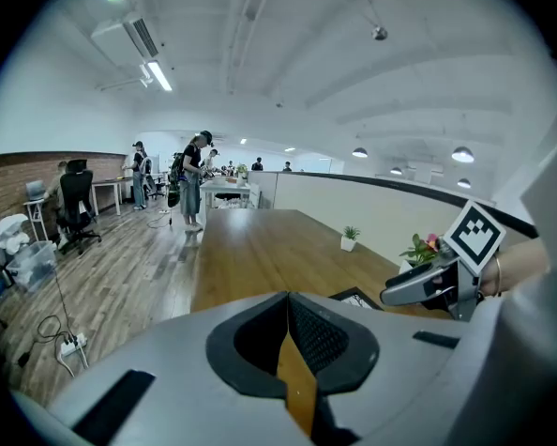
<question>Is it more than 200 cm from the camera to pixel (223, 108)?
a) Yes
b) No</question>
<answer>a</answer>
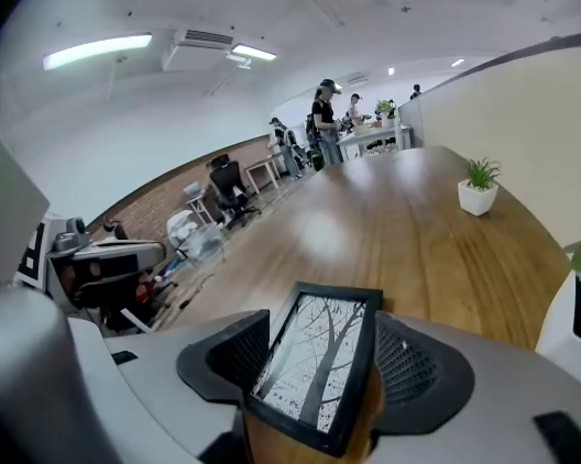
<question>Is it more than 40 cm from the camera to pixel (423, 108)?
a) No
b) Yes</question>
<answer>b</answer>
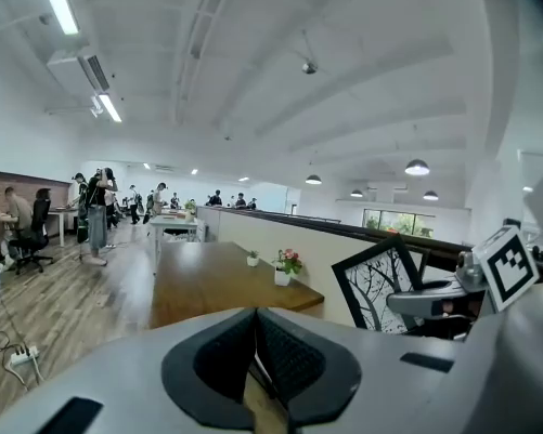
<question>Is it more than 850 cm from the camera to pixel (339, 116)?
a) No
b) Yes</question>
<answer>a</answer>
